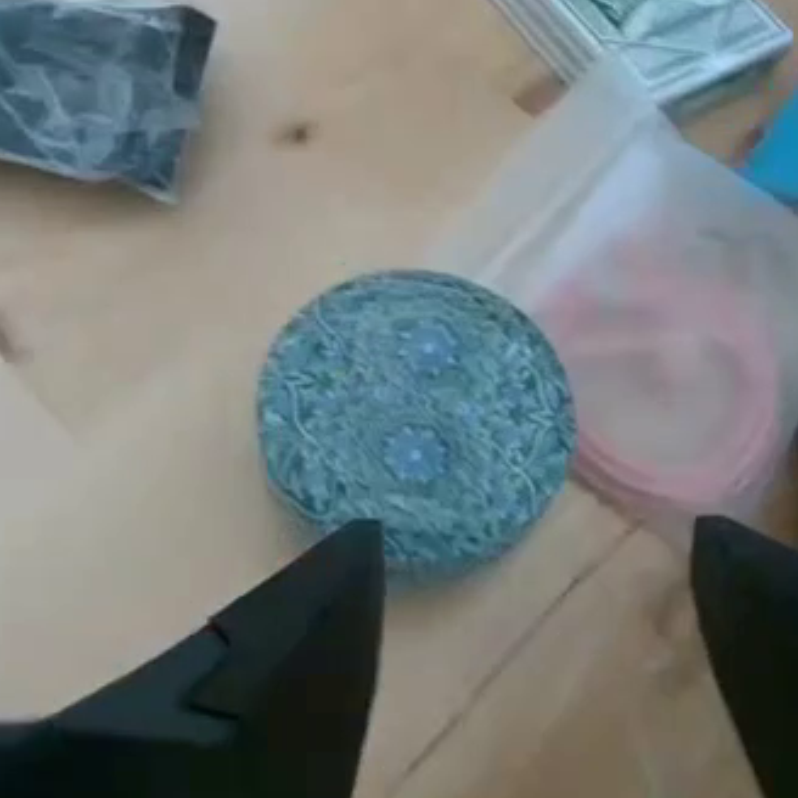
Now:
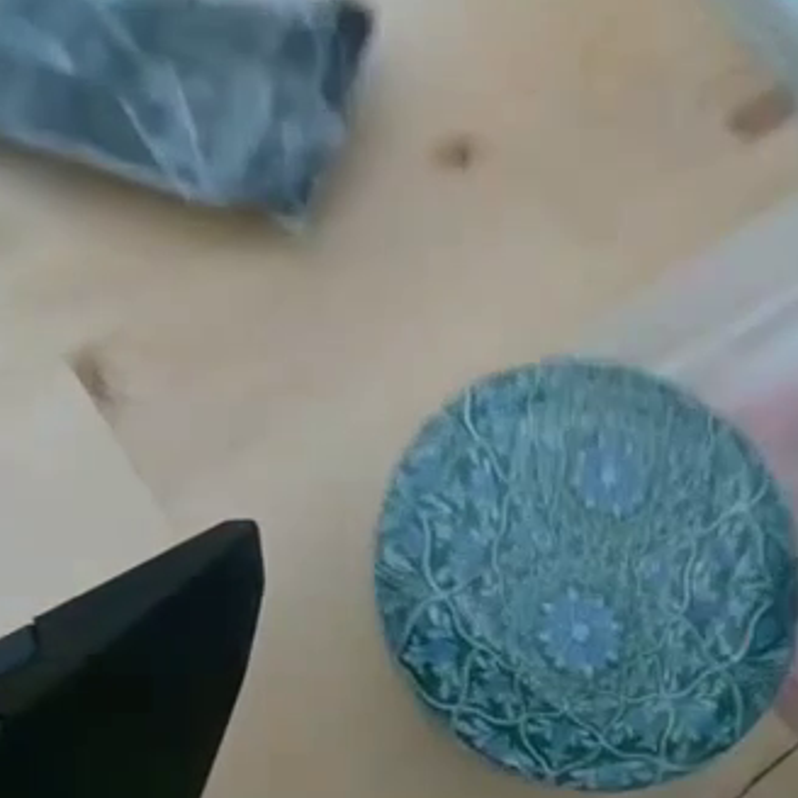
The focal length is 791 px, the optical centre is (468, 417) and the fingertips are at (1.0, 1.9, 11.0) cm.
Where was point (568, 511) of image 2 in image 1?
[399, 374]
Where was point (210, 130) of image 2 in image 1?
[82, 120]
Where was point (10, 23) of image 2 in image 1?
out of view
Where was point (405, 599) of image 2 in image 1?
[281, 445]
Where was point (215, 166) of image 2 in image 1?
[89, 150]
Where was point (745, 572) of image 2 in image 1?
[531, 405]
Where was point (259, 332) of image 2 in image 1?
[141, 287]
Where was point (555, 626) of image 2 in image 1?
[397, 453]
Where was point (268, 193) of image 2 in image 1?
[138, 171]
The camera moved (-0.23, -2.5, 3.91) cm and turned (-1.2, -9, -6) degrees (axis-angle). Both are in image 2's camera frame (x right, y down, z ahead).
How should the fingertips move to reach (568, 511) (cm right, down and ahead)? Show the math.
Match in image 1: (399, 374)
Lens distortion: small
Without the rotation = (399, 374) rotated by (1.2, 9, 6) degrees = (529, 357)
Shift in y = 357 - 511 = -154 px
Pixels from centre = 357 - 417 = -60 px
Depth = (focal length * move down - pixels from centre * move ahead) / shift = (791 * (-2.5) - (-60) * 3.91) / (-154) = (-1977.5 - (-234.6)) / (-154) = -1742.9 / (-154) = 11.3 cm
Right of the camera = (x - centre x) * depth / focal length = (568 - 468) * 11.3 / 791 = 1.4 cm
Down from the camera = (y - centre y) * depth / focal length = (511 - 417) * 11.3 / 791 = 1.3 cm
From the fingertips = (right, down, depth) - fingertips = (1.4, 1.3, 11.3) - (1.0, 1.9, 11.0) = (0.4, -0.6, 0.3) cm
Would the fingertips close on that exact spot? maybe
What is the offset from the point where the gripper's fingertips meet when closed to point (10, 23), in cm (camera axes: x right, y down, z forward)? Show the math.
Match in image 1: out of view, so can't triangulate
Depth ~ 16.5 cm
Right of the camera ~ -9.7 cm
Down from the camera ~ -8.4 cm
From the fingertips = (right, down, depth) - fingertips = (-9.7, -8.4, 16.5) - (1.0, 1.9, 11.0) = (-10.7, -10.3, 5.5) cm
Would the fingertips close on that exact spot? no
